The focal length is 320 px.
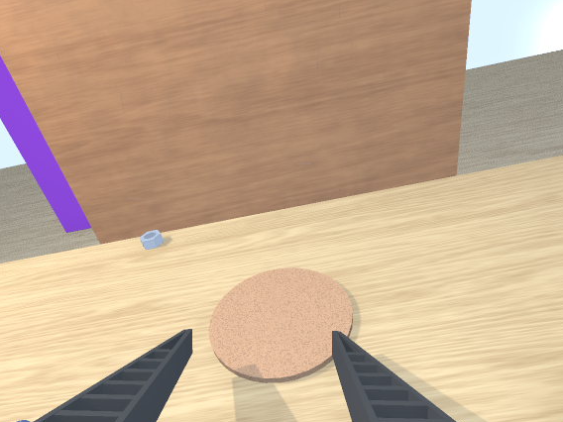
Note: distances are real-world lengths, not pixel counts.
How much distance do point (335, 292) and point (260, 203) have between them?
1.743 feet

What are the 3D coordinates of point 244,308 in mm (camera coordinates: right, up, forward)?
(-25, -65, 212)

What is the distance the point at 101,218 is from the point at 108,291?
530mm

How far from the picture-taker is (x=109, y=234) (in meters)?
0.738

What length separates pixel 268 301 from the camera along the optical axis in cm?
21.4

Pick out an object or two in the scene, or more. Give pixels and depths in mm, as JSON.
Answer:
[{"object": "nut", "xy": [152, 242], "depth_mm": 311}, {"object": "coaster", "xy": [280, 325], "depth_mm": 194}]

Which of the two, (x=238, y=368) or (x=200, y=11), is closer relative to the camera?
(x=238, y=368)

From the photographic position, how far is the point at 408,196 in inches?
12.45

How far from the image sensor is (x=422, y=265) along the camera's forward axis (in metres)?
0.226

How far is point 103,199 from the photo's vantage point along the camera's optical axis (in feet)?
2.293

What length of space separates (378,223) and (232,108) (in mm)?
448

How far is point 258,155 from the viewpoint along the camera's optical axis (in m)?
0.681

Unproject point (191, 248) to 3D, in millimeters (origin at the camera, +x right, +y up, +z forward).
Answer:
(-85, -35, 302)

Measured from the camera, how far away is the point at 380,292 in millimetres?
210

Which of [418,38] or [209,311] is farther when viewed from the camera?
[418,38]

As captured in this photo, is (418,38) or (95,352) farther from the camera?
(418,38)

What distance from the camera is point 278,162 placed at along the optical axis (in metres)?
0.692

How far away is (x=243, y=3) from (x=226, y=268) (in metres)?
0.501
